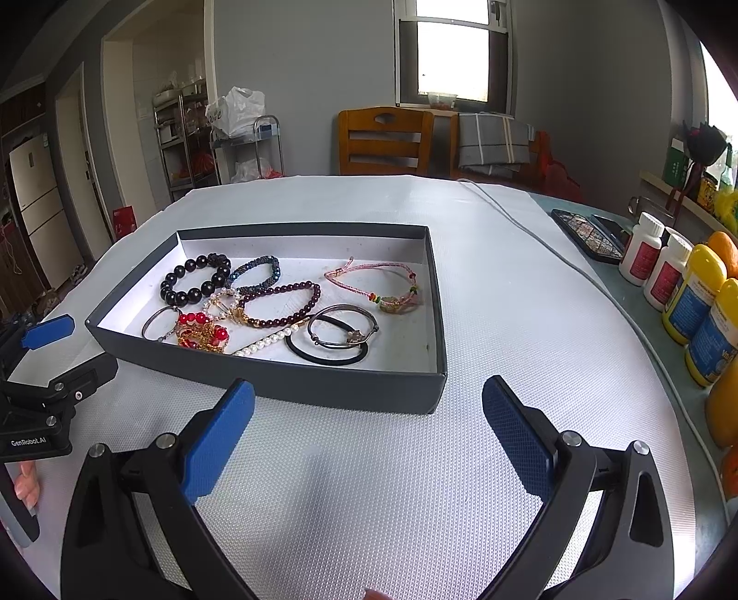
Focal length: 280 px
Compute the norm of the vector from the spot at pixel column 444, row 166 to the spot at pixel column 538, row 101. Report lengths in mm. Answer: 577mm.
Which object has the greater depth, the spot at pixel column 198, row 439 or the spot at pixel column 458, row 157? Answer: The spot at pixel column 458, row 157.
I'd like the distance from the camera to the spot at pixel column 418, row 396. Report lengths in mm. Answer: 142mm.
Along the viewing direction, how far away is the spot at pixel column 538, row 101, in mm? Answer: 836mm.
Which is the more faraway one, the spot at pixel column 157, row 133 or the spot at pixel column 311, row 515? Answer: The spot at pixel column 157, row 133.
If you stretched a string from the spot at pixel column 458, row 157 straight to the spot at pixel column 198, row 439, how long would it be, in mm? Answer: 1188mm.
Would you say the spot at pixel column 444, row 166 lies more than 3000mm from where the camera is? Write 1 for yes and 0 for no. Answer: 0
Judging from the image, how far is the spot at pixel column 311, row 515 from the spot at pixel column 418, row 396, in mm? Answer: 85mm.
